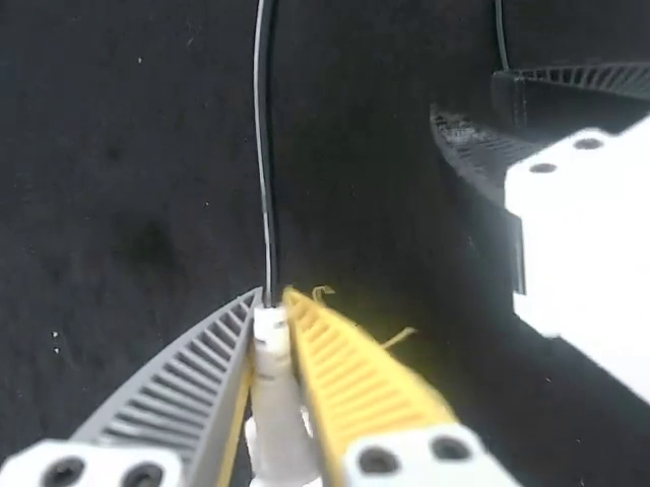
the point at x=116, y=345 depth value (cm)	20
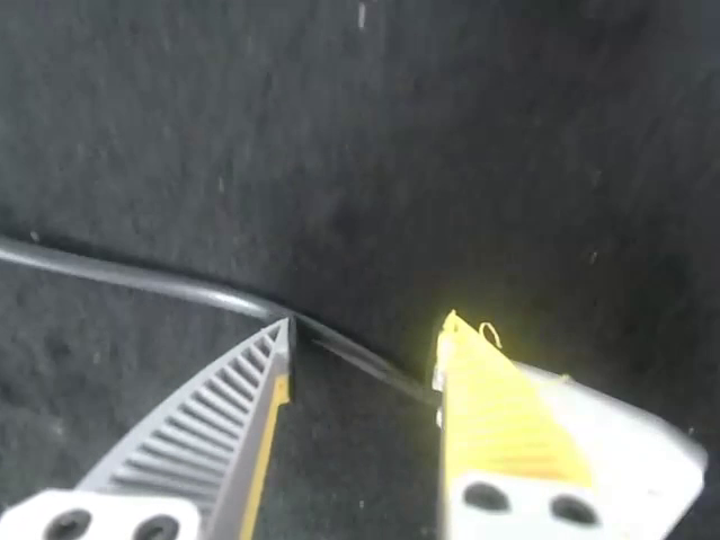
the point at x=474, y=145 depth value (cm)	12
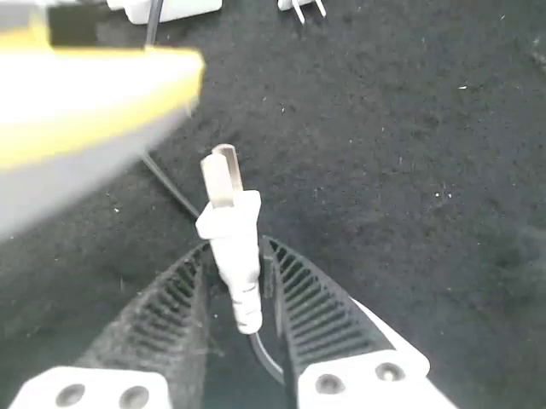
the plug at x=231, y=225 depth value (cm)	11
